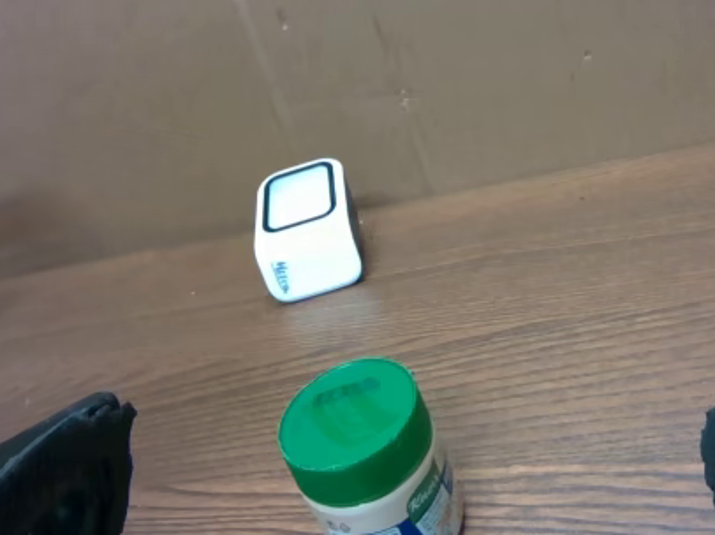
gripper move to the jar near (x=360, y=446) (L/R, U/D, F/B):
3.0 cm left, then 11.2 cm down, then 10.1 cm forward
